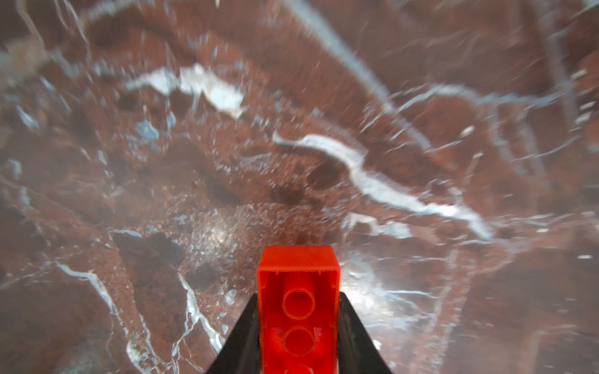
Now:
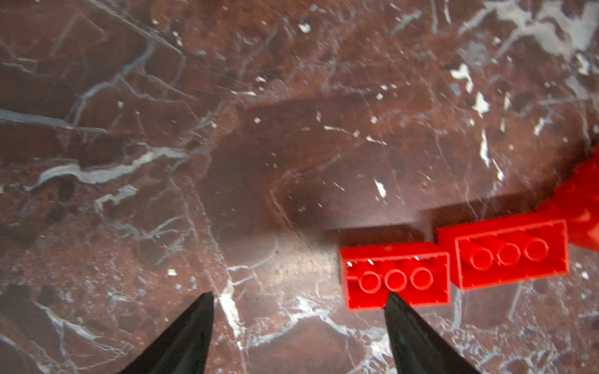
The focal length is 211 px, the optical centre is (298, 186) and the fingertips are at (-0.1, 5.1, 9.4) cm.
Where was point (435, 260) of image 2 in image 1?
out of view
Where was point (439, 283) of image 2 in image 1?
out of view
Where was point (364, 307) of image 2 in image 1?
out of view
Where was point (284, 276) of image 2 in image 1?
out of view
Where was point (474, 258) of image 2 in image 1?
out of view
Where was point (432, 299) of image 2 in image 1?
out of view
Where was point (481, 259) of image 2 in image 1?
out of view
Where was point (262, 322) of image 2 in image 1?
out of view
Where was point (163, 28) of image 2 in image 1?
[585, 87]
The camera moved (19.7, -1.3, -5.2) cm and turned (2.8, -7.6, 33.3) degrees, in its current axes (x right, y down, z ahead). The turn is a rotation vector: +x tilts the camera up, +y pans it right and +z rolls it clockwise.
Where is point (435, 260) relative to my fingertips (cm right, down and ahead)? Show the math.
In image 1: out of view, so can't triangulate
Depth: about 13.1 cm
Right of the camera: about 8.5 cm
Down from the camera: about 4.4 cm
Offset = (right, down, depth) - fingertips = (8.5, 4.4, 13.1) - (-0.1, 5.1, 9.4) = (8.6, -0.7, 3.7) cm
Is that point where the fingertips would close? no
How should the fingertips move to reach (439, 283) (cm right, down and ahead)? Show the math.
In image 1: out of view, so can't triangulate
Depth: about 13.3 cm
Right of the camera: about 8.9 cm
Down from the camera: about 5.8 cm
Offset = (right, down, depth) - fingertips = (8.9, 5.8, 13.3) - (-0.1, 5.1, 9.4) = (9.0, 0.7, 3.9) cm
Is that point where the fingertips would close? no
